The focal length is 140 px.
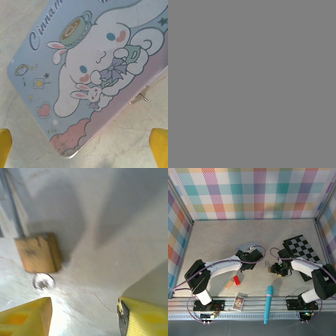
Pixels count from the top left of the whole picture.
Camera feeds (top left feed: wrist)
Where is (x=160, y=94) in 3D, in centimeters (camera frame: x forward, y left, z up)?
(15.8, -8.7, -1.2)

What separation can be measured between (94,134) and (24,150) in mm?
188

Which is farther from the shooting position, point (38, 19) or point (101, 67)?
point (38, 19)

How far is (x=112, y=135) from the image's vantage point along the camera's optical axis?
0.580ft

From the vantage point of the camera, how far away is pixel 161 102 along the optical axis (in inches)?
6.17

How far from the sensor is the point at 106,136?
0.591ft

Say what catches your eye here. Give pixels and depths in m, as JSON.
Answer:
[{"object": "pastel cartoon tin", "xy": [98, 66], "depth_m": 0.114}]

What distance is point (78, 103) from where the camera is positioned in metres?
0.119

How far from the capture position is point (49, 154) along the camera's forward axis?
0.216 meters

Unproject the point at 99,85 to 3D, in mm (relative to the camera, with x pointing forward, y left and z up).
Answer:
(112, -12, -1)

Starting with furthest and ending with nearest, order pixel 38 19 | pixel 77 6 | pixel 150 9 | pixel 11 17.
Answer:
pixel 11 17
pixel 38 19
pixel 77 6
pixel 150 9

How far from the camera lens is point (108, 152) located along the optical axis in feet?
0.581

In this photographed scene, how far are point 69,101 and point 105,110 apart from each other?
0.033 m

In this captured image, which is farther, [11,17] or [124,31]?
[11,17]

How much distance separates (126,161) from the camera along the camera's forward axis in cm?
16.6

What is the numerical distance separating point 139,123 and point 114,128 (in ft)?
0.105

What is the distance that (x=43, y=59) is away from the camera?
0.139 metres

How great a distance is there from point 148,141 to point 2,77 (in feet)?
0.949
